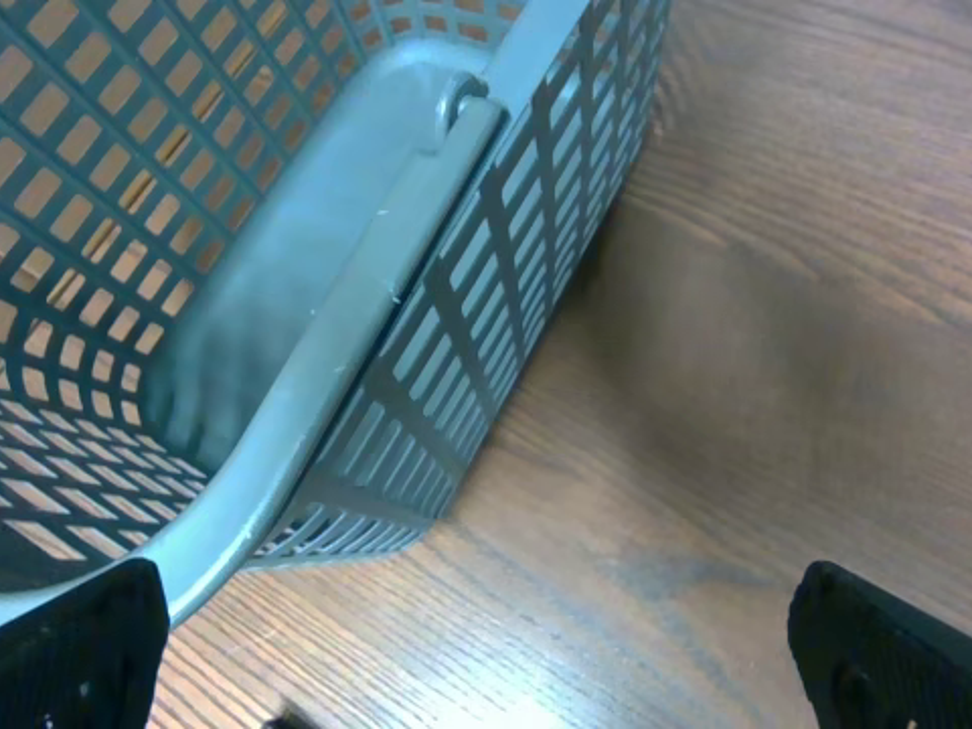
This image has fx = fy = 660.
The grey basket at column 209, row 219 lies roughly 41.1 centimeters from the fingertips.
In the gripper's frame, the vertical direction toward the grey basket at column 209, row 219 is down.
